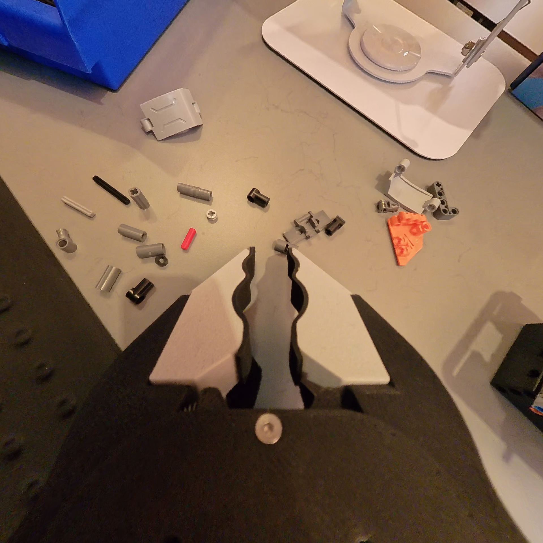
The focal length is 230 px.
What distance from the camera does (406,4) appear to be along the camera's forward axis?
0.267 m

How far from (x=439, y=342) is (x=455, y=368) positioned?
0.061ft

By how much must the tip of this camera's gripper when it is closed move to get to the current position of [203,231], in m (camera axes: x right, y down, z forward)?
(-0.049, -0.014, 0.011)

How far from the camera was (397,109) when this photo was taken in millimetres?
213

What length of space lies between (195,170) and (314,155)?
99 mm

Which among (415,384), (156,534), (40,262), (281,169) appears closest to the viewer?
(156,534)

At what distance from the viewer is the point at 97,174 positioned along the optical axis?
168mm

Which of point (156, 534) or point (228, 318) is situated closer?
point (156, 534)

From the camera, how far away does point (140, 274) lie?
0.151 meters

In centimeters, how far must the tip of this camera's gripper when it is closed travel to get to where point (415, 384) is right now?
10.8

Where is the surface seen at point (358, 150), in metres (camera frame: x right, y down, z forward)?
(0.076, -0.106, 0.199)

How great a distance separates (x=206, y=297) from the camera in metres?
0.092

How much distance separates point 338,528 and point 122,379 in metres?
0.059

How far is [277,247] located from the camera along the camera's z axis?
0.162 meters

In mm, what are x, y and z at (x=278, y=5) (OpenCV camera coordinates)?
(7, -285, 244)

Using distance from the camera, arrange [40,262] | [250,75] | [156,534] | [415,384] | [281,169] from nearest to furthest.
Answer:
[156,534], [415,384], [40,262], [281,169], [250,75]

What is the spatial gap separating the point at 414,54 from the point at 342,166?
0.152 meters

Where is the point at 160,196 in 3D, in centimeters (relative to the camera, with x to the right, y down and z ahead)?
(-8.2, -5.5, 16.8)

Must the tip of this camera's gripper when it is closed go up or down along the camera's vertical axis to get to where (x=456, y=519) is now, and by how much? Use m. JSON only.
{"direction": "down", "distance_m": 0.057}

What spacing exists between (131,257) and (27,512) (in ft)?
0.412

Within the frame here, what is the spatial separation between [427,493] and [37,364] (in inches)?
6.40

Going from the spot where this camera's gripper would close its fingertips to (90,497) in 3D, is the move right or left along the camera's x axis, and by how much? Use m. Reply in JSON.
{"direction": "left", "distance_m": 0.032}

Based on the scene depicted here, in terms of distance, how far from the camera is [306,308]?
8.7 centimetres

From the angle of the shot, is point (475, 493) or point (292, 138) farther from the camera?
point (292, 138)

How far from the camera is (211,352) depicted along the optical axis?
0.230 ft

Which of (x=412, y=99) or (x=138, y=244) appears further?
(x=412, y=99)

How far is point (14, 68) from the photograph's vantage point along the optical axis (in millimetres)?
186
